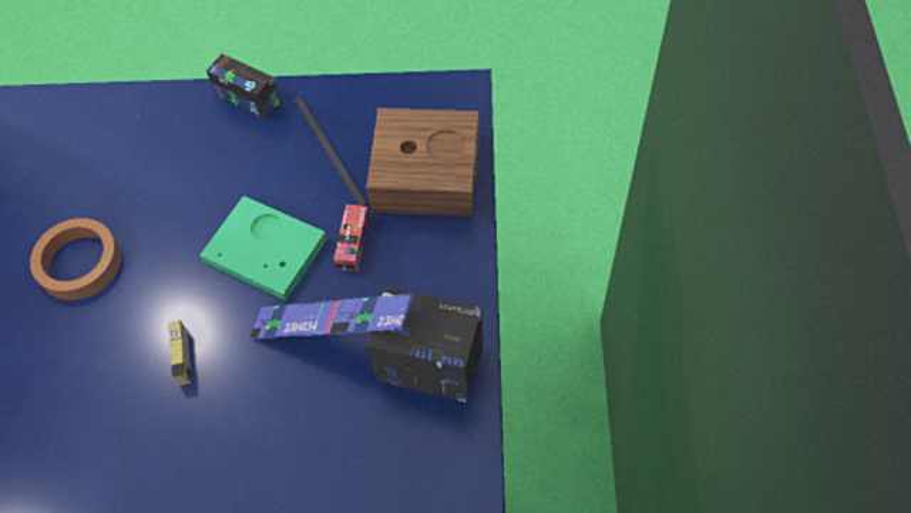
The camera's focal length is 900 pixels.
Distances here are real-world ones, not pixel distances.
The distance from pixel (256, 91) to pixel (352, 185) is 17.6 cm.
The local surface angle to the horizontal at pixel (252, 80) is 0 degrees.
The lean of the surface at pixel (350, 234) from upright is 90 degrees.
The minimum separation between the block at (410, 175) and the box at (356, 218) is 0.8 cm.
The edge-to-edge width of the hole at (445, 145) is 4.8 cm.
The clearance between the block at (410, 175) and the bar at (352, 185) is 0.8 cm.
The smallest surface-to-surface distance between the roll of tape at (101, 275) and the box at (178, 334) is 11.3 cm.
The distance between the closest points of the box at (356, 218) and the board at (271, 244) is 2.1 cm.
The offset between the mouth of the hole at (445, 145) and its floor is 0.4 cm.
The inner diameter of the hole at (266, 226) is 3.8 cm.
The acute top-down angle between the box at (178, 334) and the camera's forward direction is 8 degrees.
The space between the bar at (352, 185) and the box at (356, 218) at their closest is 1.1 cm.
